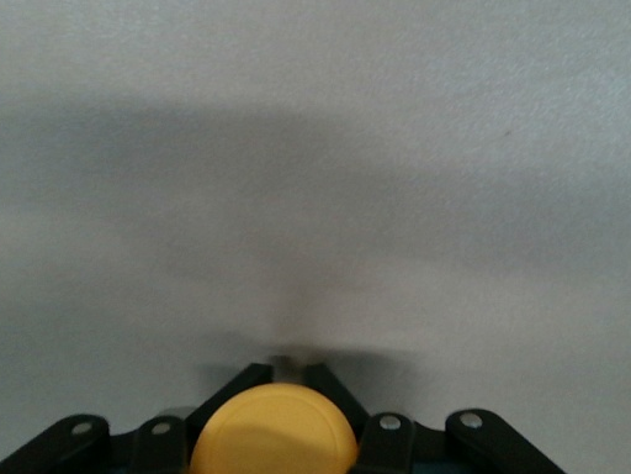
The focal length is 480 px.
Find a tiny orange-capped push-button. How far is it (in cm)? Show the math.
Location: (280, 444)
Edges: (196, 443), (355, 443)
Apparent size = 355 - 196 = 159 px
True size ~ 3.6 cm
Distance = focal length * true size / apparent size = 480 * 3.6 / 159 = 10.9 cm
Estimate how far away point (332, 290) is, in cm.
15.4
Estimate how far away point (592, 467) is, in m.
0.16
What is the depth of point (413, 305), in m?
0.15
